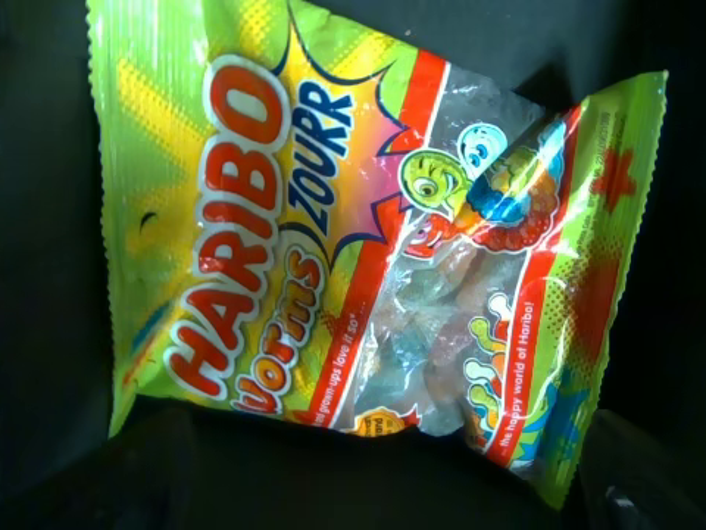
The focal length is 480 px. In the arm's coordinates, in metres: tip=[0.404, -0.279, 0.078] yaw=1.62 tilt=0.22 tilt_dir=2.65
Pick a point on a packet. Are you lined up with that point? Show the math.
Packet: pixel (369, 258)
Spot straight below the gripper: (362, 332)
Error right in the picture: about 0.002 m
Error up in the picture: about 0.025 m
Picture right, in the arm's axes = (cos(yaw), sin(yaw)) = (cos(1.62), sin(1.62)) = (-0.049, 0.999)
Picture up, in the arm's axes = (-sin(yaw), cos(yaw)) = (-0.999, -0.049)
Move = error right * picture right + error up * picture up = 0.002 * (-0.049, 0.999) + 0.025 * (-0.999, -0.049) = (-0.025, 0.001) m
Goal = tip + move = (0.404, -0.279) + (-0.025, 0.001) = (0.379, -0.278) m
Length of the move = sqrt((-0.025)^2 + 0.001^2) = 0.025 m
Lined up (within 0.02 m)? 0.025 >= 0.02, so no
